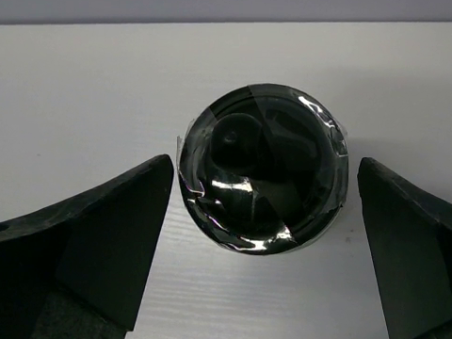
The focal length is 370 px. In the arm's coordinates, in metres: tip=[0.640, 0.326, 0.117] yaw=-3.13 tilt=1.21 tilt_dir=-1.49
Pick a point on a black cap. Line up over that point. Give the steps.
Black cap: at (263, 169)
Going straight down, the gripper lands at: (263, 165)
Error right in the image ≈ 0.007 m
Error up in the image ≈ -0.008 m
Image right, in the arm's axes = (cos(yaw), sin(yaw)) = (cos(-3.13), sin(-3.13)) = (-1.000, -0.012)
Image up, in the arm's axes = (-sin(yaw), cos(yaw)) = (0.012, -1.000)
Move = error right × image right + error up × image up = 0.007 × (-1.000, -0.012) + (-0.008) × (0.012, -1.000) = (-0.007, 0.008) m
Target = tip + move = (0.640, 0.326) + (-0.007, 0.008) = (0.633, 0.334) m
Length of the move = √((-0.007)² + 0.008²) = 0.011 m
Lined up already (within 0.02 m)? 0.011 < 0.02, so yes
